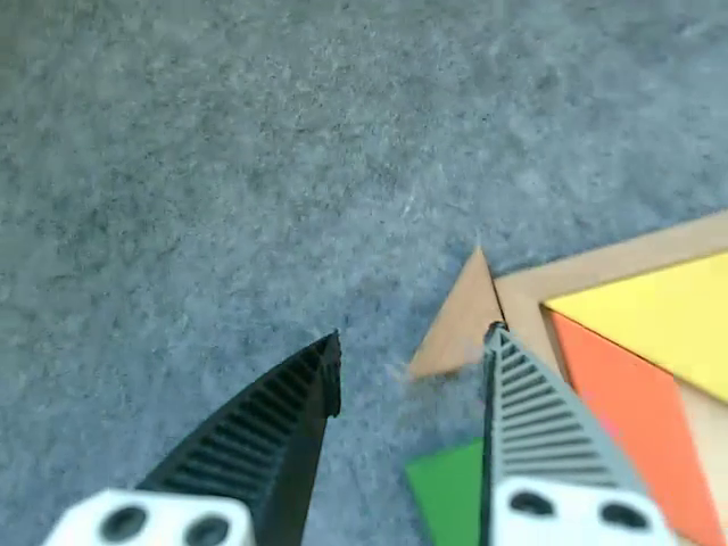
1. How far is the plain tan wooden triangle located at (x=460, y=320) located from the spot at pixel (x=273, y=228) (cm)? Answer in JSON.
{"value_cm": 7.2}
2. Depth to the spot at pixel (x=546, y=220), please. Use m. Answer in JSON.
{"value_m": 0.158}
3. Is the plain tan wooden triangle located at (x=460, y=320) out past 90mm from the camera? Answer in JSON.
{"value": true}
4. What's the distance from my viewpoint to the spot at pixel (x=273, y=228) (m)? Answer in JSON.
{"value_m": 0.178}
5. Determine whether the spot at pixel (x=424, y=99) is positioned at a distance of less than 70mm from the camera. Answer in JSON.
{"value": false}
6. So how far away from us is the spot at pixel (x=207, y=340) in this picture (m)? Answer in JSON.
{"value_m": 0.180}
